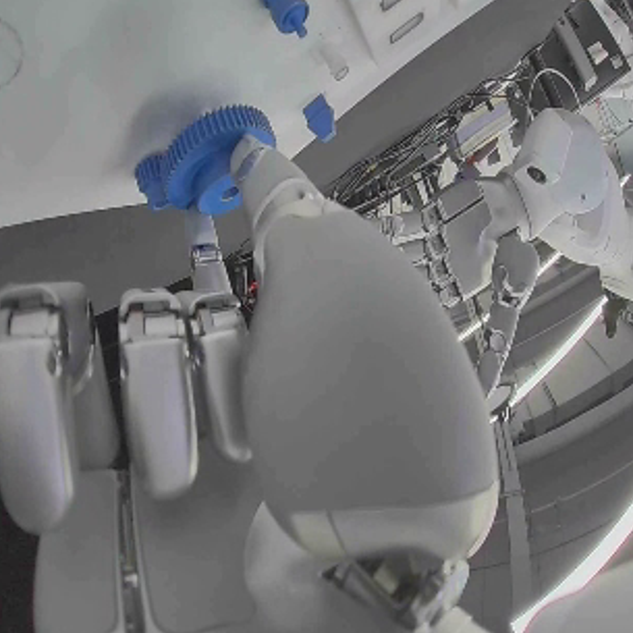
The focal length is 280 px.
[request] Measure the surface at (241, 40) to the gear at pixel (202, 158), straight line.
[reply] Approx. 4.6 cm.
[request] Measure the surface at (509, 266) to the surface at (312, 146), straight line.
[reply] Approx. 21.8 cm.
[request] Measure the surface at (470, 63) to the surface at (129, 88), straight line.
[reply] Approx. 40.6 cm.
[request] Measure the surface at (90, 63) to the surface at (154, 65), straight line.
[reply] Approx. 2.5 cm.
